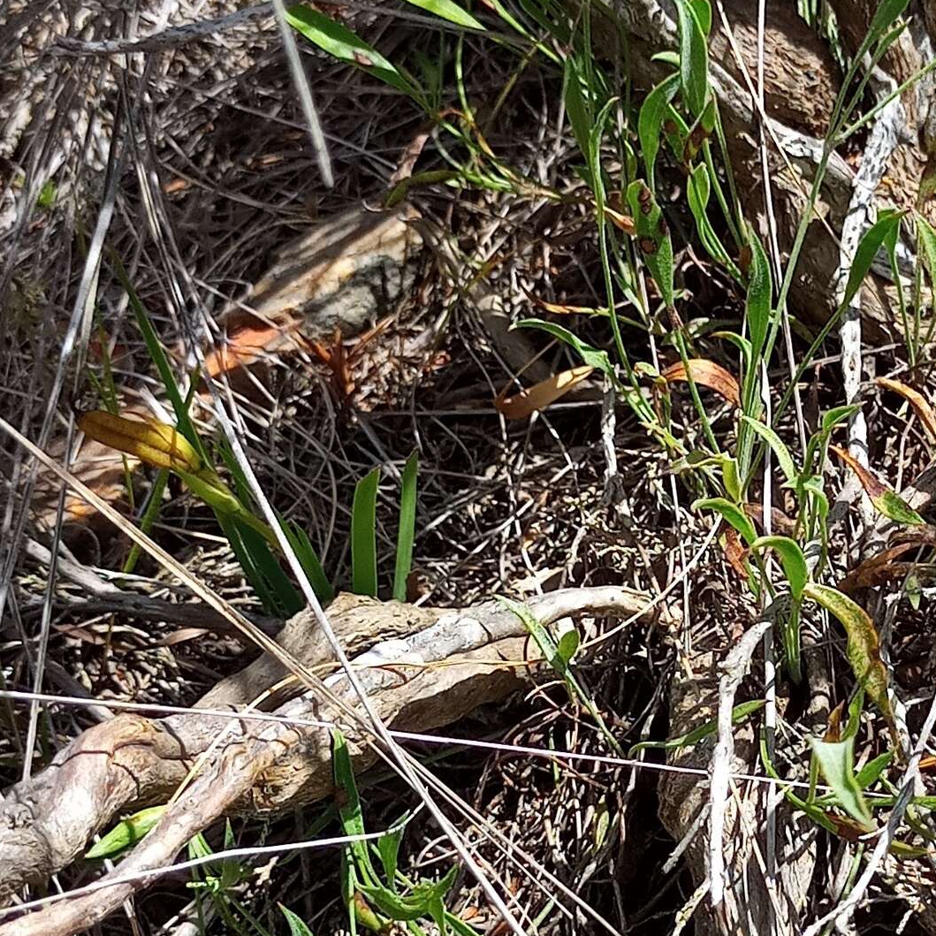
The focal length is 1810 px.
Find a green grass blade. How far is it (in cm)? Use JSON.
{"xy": [407, 527], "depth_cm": 46.0}
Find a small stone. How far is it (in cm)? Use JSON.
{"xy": [340, 274], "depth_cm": 53.9}
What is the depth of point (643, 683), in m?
0.471
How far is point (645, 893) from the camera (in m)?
0.457
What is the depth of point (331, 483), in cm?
51.6
